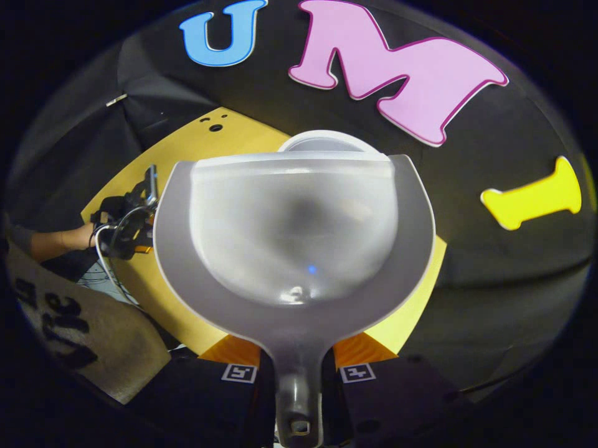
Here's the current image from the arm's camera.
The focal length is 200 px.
Does the camera see point <322, 346> at a greater distance than point <260, 247>?

no

Point <204, 173> — depth in mm? Tell me briefly.

Estimated at 166 mm.

Find which of point <251, 373> and point <266, 317> lies farther from the camera. Answer in a sentence.

Point <266, 317> is farther.

Tell me how far it is between point <319, 364> and point <266, 317>. [mm] Tell me briefly.

Around 60 mm, point to point.

Need depth of point <405, 167> from the camera. [mm] Answer in a sentence.

Its depth is about 161 mm.

what is distance of point <319, 364> to the camera
[mm] Answer in a sentence.

Its depth is about 76 mm.

Could you work out the distance between point <251, 373> and point <405, 167> in mm? Tell me briefly.

Estimated: 206 mm.

